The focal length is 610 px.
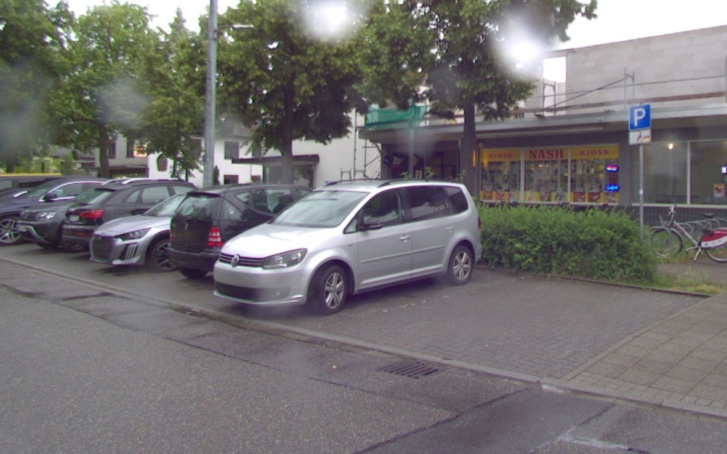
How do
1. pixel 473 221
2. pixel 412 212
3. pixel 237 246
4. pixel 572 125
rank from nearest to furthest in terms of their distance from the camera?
pixel 237 246 < pixel 412 212 < pixel 473 221 < pixel 572 125

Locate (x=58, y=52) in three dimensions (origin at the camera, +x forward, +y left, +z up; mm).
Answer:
(34847, 16327, 9228)

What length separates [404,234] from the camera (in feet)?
28.2

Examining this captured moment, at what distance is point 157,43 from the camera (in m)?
30.4

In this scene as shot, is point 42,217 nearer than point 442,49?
Yes

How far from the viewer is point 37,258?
1469 cm

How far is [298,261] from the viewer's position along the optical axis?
758 cm

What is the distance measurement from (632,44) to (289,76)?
460 inches

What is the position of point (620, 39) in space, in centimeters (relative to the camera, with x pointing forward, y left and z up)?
(1940, -864, 611)

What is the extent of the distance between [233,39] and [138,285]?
12570 mm

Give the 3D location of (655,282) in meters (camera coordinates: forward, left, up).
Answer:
(9.38, -4.63, -0.88)

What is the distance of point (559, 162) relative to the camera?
22.0m

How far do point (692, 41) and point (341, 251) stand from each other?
15.7m

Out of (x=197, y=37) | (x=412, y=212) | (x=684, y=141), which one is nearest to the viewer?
(x=412, y=212)

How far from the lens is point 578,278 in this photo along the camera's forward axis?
991 centimetres

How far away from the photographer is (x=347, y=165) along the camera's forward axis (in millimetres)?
35707

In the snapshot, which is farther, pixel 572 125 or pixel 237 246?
pixel 572 125

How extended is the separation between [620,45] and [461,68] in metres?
6.97

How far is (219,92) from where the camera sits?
23095mm

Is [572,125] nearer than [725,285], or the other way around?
[725,285]

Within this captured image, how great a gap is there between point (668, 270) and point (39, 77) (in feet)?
98.3

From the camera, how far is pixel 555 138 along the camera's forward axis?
71.9ft

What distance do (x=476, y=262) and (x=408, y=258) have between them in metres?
1.64
